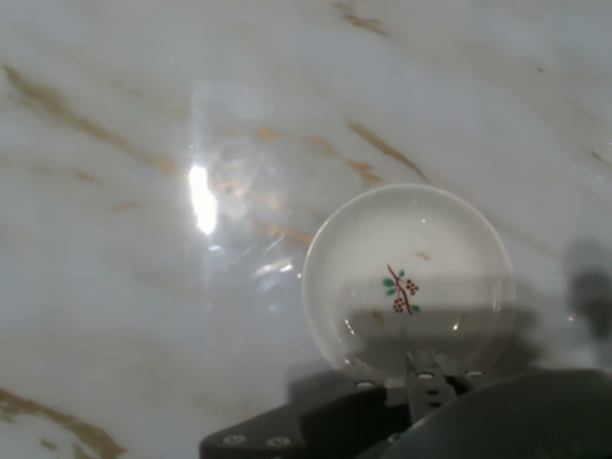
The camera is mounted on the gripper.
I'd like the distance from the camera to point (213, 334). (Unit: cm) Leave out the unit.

28.6

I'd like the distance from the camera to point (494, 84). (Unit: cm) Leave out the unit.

29.7

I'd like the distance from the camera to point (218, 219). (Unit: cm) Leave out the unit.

29.0

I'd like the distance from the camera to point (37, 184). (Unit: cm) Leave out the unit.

28.9

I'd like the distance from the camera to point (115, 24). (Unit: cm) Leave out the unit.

29.4

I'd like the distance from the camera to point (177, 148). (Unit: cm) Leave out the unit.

29.1

